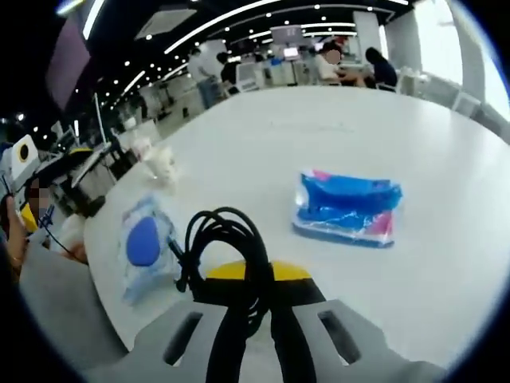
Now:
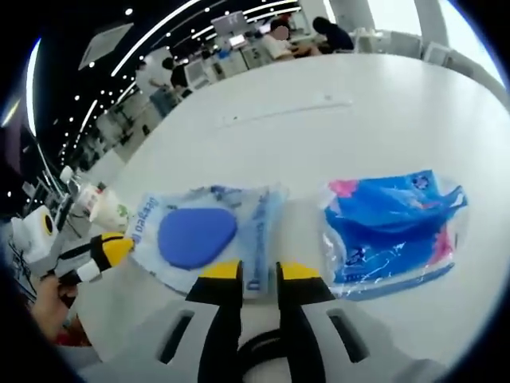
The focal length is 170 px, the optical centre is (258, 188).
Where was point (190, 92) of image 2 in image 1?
[238, 91]
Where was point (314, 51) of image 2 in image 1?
[359, 81]
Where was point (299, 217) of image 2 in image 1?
[292, 188]
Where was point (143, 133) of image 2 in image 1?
[182, 115]
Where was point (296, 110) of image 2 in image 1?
[316, 129]
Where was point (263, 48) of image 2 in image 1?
[313, 66]
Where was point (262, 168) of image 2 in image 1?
[280, 159]
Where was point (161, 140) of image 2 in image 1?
[207, 125]
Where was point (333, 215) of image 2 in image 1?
[304, 177]
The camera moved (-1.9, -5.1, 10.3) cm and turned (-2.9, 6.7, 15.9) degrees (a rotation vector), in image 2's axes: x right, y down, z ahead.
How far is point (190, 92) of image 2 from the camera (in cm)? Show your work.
In image 1: (238, 91)
Lens distortion: too large to triangulate
Estimated depth ≈ 216.9 cm
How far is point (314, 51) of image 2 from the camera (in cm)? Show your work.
In image 1: (359, 81)
Lens distortion: too large to triangulate
Estimated depth ≈ 146.9 cm
